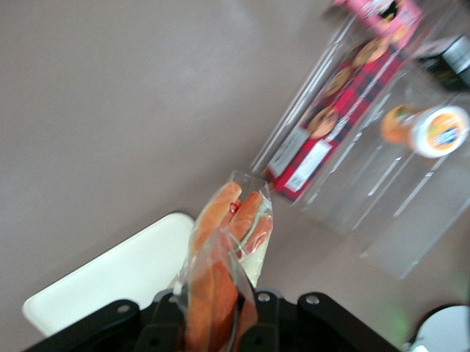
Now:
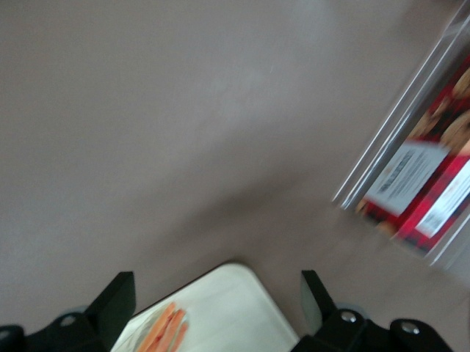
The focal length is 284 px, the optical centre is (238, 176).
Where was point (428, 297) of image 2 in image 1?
[319, 236]
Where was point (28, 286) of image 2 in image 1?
[21, 231]
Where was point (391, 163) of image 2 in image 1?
[285, 141]
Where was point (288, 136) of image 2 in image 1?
[215, 119]
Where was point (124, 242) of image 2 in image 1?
[94, 197]
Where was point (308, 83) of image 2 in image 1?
[230, 80]
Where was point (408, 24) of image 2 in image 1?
[303, 37]
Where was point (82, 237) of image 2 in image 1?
[61, 194]
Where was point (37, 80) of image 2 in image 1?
[17, 71]
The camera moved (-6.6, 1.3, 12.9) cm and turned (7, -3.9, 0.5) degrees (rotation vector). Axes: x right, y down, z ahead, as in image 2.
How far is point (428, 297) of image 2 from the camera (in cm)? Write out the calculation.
Same point in image 1: (319, 236)
Lens distortion: small
With the camera's turn undone = (319, 236) rotated by (-7, 3.9, -0.5) degrees = (344, 274)
Disparity in x = 344 - 428 = -84 px
Pixels from centre = 344 - 238 = 106 px
Depth = (focal length × move right - pixels from centre × move ahead) / disparity = (284 × (-6.6) - 106 × 12.9) / (-84) = (-1874.4 - 1367.4) / (-84) = -3241.8 / (-84) = 38.6 cm
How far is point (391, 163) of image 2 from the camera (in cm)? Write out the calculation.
Same point in image 1: (285, 141)
Lens distortion: small
With the camera's turn undone = (285, 141) rotated by (-7, 3.9, -0.5) degrees = (305, 175)
Disparity in x = 305 - 391 = -86 px
Pixels from centre = 305 - 238 = 67 px
Depth = (focal length × move right - pixels from centre × move ahead) / disparity = (284 × (-6.6) - 67 × 12.9) / (-86) = (-1874.4 - 864.3) / (-86) = -2738.7 / (-86) = 31.8 cm
